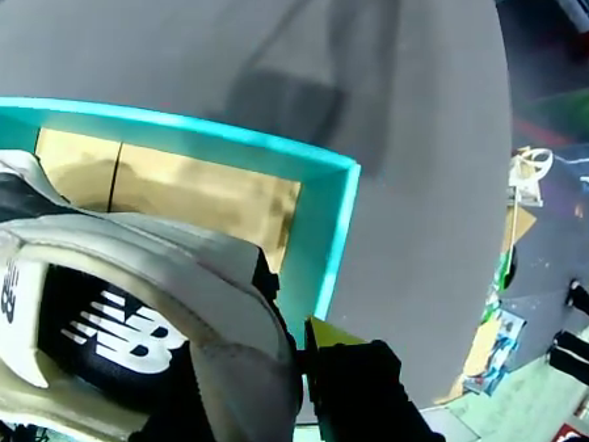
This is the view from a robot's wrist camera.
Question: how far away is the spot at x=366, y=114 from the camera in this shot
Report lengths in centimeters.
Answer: 32.3

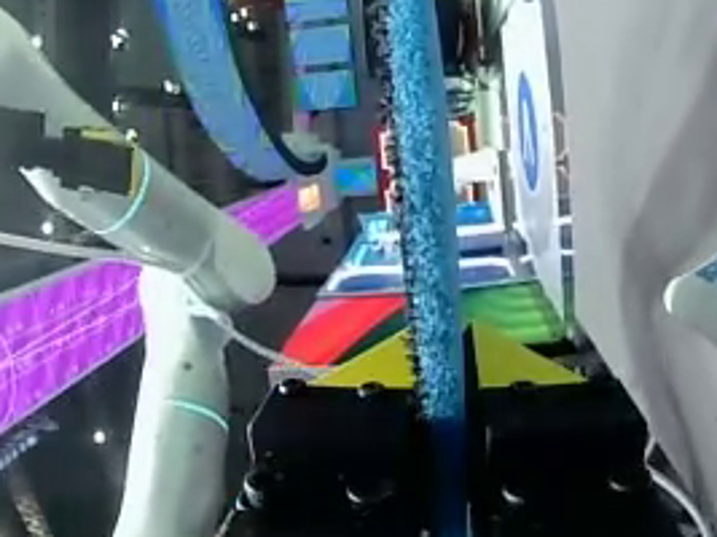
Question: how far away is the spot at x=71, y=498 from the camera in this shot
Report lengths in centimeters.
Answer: 554.8

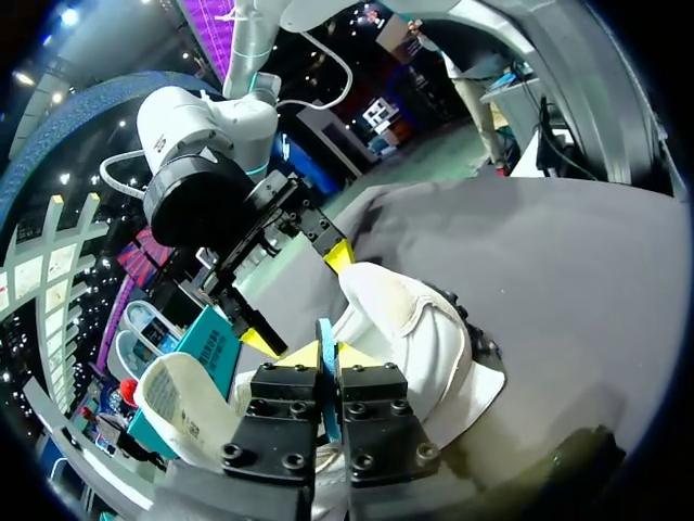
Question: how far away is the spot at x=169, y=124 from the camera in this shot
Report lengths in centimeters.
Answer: 16.0

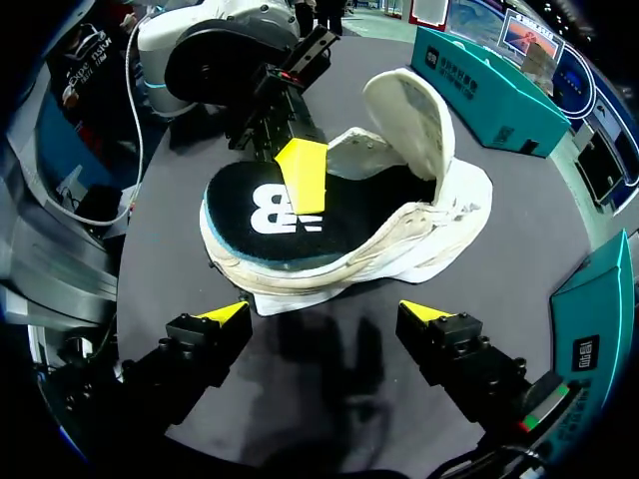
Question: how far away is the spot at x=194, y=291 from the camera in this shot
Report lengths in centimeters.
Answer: 19.4

